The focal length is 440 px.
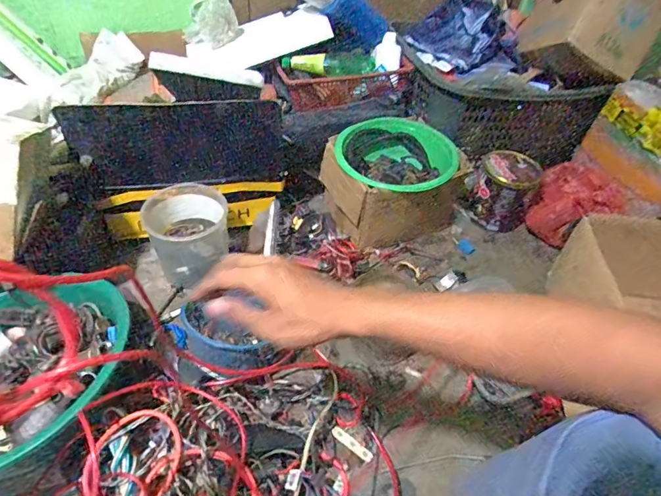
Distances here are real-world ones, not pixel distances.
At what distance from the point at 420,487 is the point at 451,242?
560 mm

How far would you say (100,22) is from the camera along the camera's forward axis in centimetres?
101.4

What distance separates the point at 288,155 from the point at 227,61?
0.24 metres

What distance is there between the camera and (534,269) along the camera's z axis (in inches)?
41.69

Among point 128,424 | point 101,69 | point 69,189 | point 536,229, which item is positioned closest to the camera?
point 128,424

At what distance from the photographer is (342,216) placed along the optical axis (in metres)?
1.02

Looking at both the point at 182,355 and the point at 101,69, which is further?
the point at 101,69

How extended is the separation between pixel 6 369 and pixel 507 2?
1239 mm

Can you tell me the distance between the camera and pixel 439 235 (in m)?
1.06

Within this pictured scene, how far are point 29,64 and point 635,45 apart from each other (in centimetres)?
120.5

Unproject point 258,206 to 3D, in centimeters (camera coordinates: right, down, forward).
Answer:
(-16.7, -9.6, 102.2)

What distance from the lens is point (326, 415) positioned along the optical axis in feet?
2.48

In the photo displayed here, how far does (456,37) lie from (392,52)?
0.22 meters

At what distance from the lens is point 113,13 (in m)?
1.00

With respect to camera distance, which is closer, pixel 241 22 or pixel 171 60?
pixel 171 60

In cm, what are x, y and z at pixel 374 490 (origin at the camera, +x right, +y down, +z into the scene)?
(7.0, 38.1, 69.4)

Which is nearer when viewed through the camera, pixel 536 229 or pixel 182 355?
pixel 182 355

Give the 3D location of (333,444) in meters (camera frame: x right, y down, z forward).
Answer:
(0.004, 0.324, 0.726)

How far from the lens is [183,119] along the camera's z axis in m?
0.89

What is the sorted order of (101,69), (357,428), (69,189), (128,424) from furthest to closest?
(101,69) → (69,189) → (357,428) → (128,424)

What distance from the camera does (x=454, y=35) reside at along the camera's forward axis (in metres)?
1.11

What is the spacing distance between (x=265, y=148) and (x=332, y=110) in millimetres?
199

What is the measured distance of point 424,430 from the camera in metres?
0.76
